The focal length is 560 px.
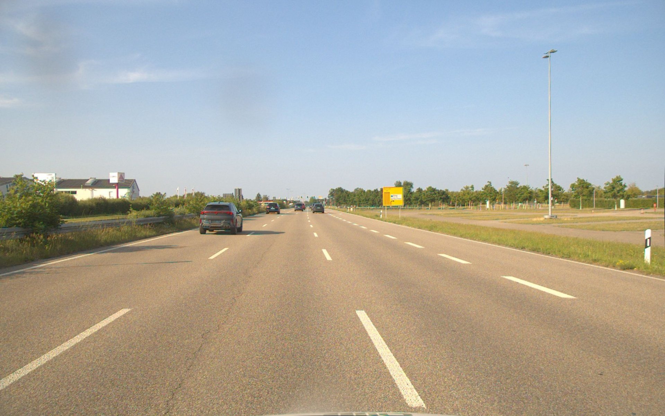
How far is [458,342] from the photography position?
21.1ft

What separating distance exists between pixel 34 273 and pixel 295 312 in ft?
23.6

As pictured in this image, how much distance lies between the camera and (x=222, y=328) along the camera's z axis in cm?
698

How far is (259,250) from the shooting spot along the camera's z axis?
19072mm

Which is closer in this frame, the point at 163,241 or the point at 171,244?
the point at 171,244

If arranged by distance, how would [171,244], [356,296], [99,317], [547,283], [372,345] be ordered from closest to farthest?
[372,345] < [99,317] < [356,296] < [547,283] < [171,244]

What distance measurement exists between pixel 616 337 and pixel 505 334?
4.35ft

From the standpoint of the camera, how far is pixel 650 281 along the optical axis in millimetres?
12285

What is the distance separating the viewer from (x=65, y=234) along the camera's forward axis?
19695 millimetres

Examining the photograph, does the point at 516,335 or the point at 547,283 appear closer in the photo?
the point at 516,335

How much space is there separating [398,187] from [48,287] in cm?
5978

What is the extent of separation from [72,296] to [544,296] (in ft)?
26.4

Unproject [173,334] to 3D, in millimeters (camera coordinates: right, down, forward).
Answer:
(-1969, 1479, 6681)

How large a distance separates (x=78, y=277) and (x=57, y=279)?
0.48 meters

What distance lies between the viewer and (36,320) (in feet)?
24.0

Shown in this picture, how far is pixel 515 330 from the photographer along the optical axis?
23.2 feet

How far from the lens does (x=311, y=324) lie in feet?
23.7

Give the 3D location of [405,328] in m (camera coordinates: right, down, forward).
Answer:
(0.85, 1.50, 7.11)

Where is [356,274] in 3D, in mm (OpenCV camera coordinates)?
(430, 1502, 12611)

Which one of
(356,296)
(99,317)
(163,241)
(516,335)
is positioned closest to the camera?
(516,335)

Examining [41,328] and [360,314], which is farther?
[360,314]

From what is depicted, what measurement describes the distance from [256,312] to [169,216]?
89.4 ft

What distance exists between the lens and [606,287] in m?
11.1
